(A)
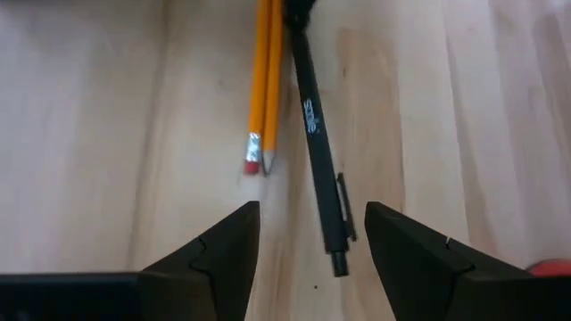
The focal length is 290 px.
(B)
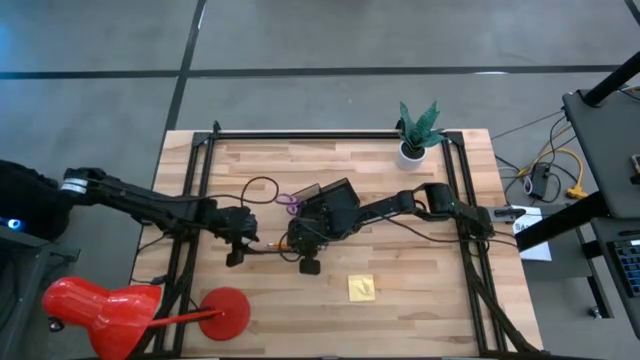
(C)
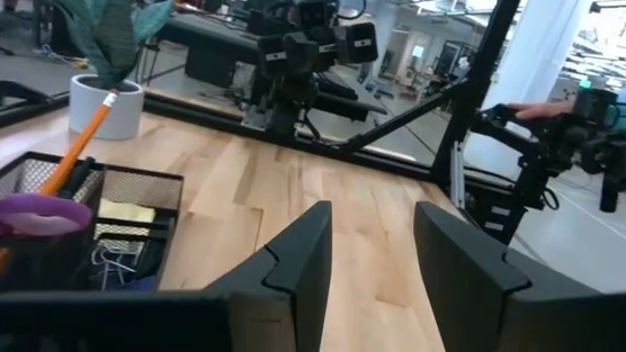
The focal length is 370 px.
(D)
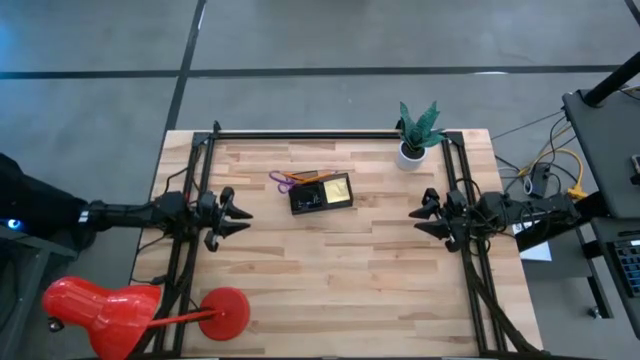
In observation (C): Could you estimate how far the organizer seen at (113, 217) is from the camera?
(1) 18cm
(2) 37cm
(2) 37cm
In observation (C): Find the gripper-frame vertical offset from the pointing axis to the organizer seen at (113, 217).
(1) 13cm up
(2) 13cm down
(2) 13cm down
